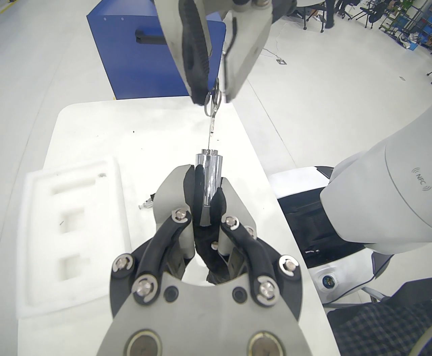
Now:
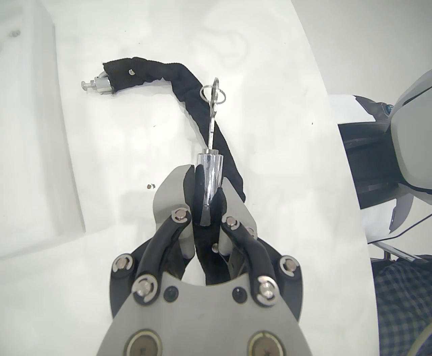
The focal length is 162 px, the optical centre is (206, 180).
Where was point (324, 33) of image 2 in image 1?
[289, 116]
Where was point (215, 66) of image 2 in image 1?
hidden
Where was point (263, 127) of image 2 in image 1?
hidden
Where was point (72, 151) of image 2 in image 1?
[131, 238]
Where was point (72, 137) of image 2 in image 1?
[131, 230]
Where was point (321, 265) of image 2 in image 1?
hidden
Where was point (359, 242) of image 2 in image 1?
[308, 283]
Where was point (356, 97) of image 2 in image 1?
[317, 167]
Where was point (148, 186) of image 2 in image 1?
hidden
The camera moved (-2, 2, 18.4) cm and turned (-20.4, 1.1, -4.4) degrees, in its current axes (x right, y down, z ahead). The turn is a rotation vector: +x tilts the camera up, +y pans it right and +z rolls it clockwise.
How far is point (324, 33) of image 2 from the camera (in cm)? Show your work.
Match in image 1: (289, 116)
Lens distortion: too large to triangulate
Estimated depth ≈ 116.3 cm
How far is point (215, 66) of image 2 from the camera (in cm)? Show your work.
Match in image 1: hidden, so can't triangulate
Estimated depth ≈ 22.8 cm
